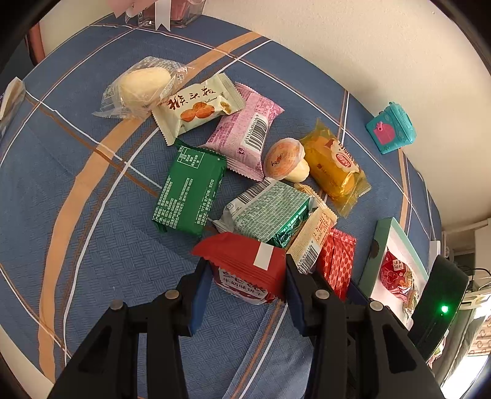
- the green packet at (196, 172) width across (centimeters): 4.1
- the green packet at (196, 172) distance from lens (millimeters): 145
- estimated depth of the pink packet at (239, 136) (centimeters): 15.7
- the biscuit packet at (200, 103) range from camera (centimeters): 15.6
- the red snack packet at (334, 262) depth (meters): 0.180
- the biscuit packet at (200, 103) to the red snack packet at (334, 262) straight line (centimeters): 21.2
